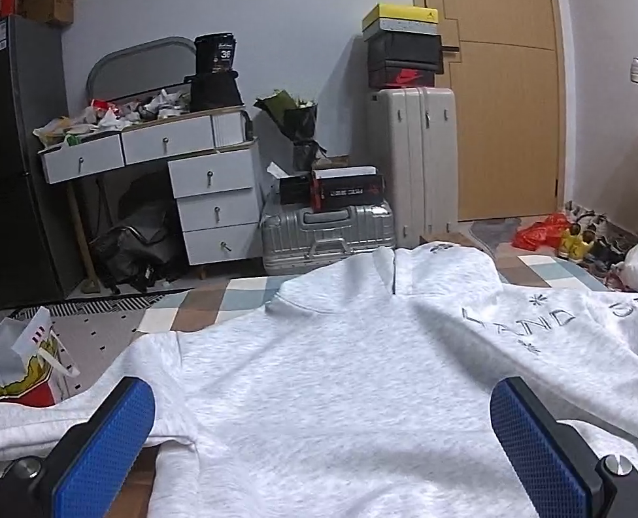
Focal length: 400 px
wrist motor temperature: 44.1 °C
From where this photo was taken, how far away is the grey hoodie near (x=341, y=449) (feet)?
0.9 feet

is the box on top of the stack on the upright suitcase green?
No, the top box on that stack is yellow.

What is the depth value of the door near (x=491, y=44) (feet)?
5.6 feet

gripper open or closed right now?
open

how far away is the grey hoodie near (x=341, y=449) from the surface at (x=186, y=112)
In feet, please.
4.9 feet

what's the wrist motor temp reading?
The wrist motor temperature reads 44.1 °C.

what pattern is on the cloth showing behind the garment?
checked, multicolored squares

